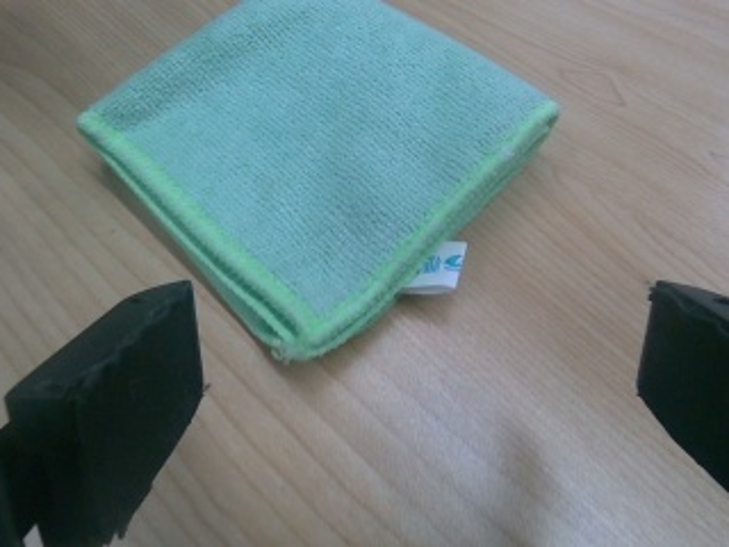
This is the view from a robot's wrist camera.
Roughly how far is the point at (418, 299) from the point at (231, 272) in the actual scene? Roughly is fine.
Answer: 2 inches.
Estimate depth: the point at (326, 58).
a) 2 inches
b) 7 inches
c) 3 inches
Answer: b)
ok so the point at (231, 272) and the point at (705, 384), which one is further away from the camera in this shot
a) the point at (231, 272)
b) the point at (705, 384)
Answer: a)
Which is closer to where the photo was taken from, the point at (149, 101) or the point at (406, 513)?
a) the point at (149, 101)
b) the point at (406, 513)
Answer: b)
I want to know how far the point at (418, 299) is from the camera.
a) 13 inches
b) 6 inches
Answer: b)
